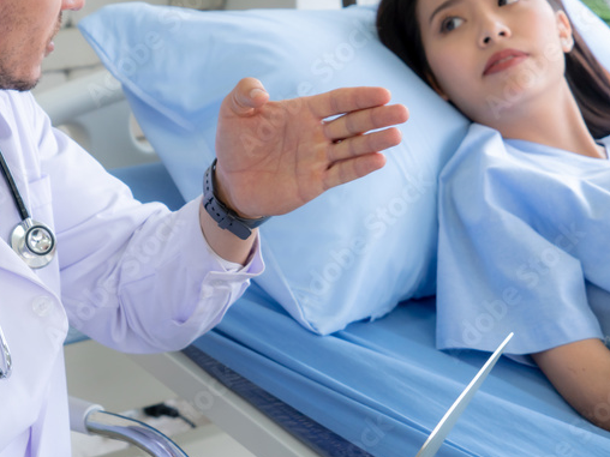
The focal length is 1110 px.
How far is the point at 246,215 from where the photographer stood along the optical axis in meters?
1.30

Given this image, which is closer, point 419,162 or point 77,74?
point 419,162

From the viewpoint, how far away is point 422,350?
1.59 m

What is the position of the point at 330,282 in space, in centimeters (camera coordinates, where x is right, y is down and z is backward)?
(4, 8, -162)

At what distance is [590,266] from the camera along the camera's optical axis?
62.8 inches

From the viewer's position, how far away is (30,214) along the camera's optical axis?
124 centimetres

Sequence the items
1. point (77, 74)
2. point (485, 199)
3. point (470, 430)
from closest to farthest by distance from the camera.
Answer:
point (470, 430) → point (485, 199) → point (77, 74)

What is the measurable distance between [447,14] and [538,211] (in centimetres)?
40

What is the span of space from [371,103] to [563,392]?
0.52m

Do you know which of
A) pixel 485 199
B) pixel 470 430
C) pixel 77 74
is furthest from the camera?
pixel 77 74

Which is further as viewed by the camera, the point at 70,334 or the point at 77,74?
the point at 77,74

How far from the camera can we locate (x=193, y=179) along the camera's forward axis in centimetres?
179

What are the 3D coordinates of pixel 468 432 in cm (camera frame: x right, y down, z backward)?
(20, 24, -134)

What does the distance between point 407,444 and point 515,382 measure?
0.24m

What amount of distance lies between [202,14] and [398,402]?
2.65 feet

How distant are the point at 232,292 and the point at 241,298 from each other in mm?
335

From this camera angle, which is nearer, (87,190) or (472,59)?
(87,190)

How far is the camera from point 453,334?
1.55 meters

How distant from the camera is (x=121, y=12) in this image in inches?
75.0

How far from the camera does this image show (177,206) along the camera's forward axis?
76.1 inches

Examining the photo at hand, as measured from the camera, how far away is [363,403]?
1.42m

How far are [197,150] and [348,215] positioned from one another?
29cm

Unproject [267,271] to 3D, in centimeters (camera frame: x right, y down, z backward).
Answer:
(-6, 6, -163)
